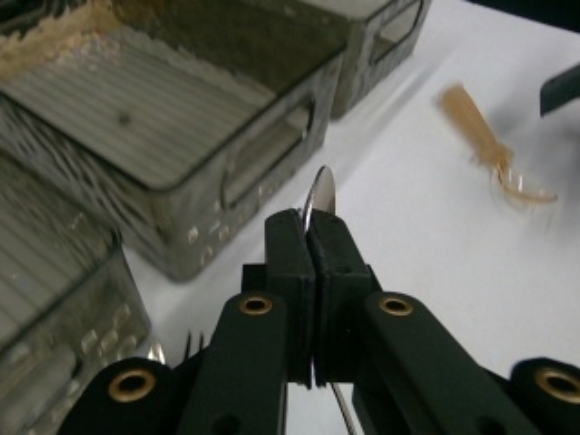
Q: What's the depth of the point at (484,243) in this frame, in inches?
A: 9.8in
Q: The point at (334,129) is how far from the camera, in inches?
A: 11.8in
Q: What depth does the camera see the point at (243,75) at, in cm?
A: 30.9cm
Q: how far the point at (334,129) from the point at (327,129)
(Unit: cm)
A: 2.6cm
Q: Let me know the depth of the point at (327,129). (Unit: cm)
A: 27.5cm
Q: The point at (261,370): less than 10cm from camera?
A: yes
